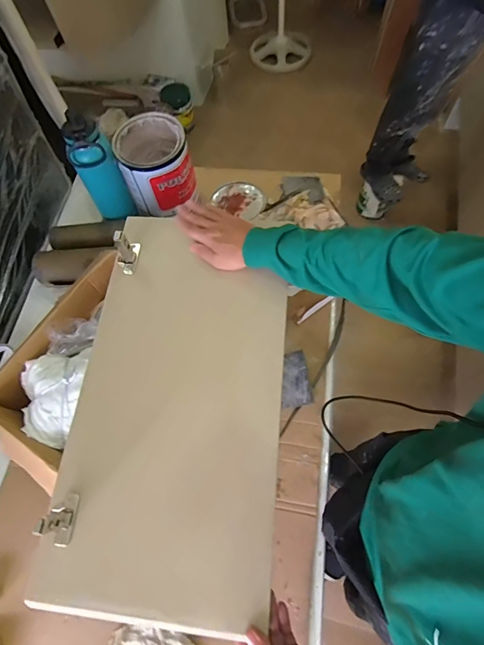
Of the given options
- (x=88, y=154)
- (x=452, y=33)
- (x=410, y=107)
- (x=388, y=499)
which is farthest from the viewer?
(x=410, y=107)

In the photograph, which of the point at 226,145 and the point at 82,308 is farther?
the point at 226,145

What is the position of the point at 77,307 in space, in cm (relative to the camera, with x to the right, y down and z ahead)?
(-29.7, -2.7, 64.5)

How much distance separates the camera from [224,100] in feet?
7.131

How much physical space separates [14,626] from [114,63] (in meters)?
2.462

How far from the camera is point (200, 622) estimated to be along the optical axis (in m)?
0.418

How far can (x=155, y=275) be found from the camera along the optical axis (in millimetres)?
622

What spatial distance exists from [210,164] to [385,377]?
65.63 inches

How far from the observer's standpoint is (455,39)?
1010 millimetres

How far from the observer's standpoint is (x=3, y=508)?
70.3 centimetres

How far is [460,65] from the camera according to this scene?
1.082 meters

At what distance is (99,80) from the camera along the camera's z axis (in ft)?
6.942

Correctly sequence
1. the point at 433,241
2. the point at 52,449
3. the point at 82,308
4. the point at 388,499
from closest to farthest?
the point at 433,241, the point at 388,499, the point at 52,449, the point at 82,308

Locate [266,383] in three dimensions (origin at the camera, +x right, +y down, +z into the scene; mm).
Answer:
(36, 89, 520)

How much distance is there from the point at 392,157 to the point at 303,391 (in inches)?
52.74

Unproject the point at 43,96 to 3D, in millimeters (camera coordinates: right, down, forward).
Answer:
(-478, -546, 861)

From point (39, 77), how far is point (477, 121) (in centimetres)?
146.3

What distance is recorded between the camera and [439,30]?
1004 millimetres

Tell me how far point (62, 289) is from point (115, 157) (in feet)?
1.079

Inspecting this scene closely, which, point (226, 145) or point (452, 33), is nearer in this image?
point (452, 33)

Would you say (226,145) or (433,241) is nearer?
(433,241)

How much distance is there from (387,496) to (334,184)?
0.755 m

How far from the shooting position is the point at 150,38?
1.930m
